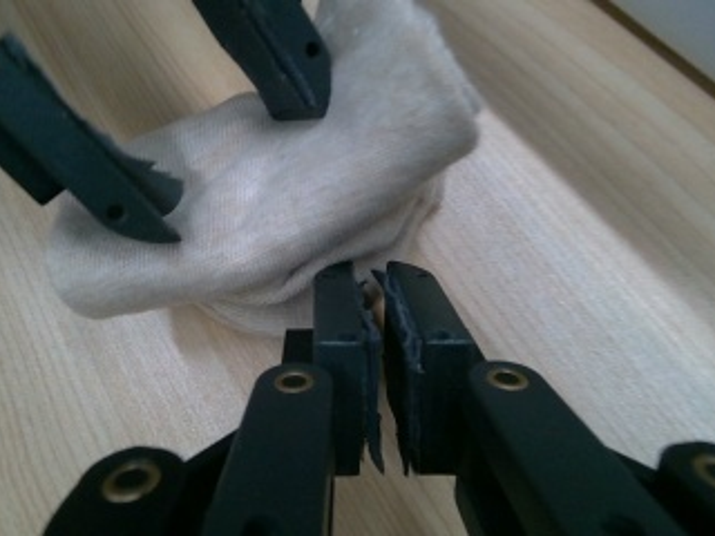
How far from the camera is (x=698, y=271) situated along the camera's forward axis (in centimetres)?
11.6

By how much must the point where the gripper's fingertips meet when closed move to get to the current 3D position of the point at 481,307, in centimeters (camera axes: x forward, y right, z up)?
(0.2, 2.7, -0.3)

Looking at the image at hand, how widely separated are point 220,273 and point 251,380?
40 millimetres

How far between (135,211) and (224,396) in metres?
0.05

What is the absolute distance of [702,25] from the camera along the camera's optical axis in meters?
0.12

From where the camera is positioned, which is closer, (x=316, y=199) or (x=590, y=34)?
(x=316, y=199)

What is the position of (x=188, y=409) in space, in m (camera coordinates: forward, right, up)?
(0.110, -0.039, -0.033)

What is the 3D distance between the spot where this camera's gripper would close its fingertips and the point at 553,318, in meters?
0.04

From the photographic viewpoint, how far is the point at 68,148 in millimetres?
70

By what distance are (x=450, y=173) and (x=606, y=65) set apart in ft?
0.17

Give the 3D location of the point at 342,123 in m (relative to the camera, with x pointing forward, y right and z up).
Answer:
(0.082, -0.003, 0.024)

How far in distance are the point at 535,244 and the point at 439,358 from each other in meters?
0.07

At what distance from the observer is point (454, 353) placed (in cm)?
6.5

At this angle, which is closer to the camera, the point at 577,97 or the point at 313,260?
the point at 313,260

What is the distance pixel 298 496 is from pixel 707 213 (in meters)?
0.12

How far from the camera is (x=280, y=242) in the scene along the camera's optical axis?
0.08 meters

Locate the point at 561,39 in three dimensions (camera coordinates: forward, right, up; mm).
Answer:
(138, 57, 64)

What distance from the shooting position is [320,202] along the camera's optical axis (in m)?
0.08

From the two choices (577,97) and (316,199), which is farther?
(577,97)

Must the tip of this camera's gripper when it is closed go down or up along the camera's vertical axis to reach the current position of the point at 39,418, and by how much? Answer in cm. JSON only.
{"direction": "down", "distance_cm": 2.9}

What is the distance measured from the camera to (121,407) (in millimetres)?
111

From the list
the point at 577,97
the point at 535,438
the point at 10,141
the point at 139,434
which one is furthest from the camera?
the point at 577,97

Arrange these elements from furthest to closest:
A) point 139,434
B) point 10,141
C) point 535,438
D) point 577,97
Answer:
point 577,97, point 139,434, point 10,141, point 535,438

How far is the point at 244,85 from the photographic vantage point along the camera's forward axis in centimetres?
13.7

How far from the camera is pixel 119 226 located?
77mm

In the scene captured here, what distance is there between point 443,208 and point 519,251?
21 millimetres

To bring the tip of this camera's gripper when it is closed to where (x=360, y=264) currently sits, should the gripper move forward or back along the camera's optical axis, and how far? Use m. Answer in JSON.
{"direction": "back", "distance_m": 0.021}
